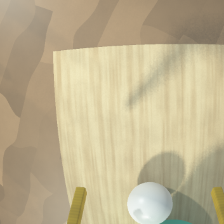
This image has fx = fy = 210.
Query: How much more must the gripper move forward for its fingers to be level with the ball? Report lengths in metres. Leave out the unit.
Result: 0.010
Query: Is the ball on the gripper's line, within 0.02 meters?
Result: No.
